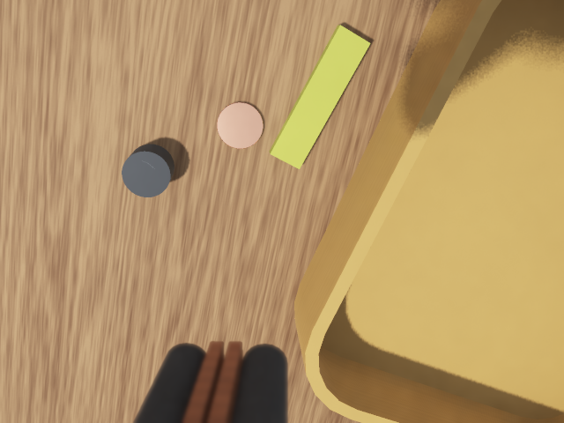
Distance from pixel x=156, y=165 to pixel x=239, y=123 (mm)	44 mm
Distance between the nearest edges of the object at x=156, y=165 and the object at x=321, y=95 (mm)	47 mm
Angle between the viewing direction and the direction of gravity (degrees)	20 degrees
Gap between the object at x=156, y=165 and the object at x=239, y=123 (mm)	26 mm
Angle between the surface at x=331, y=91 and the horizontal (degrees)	0 degrees
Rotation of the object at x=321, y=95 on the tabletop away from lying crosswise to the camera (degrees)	61 degrees
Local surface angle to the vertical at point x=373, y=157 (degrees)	0 degrees
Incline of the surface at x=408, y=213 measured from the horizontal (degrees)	0 degrees
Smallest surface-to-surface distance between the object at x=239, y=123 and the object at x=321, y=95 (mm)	7 mm
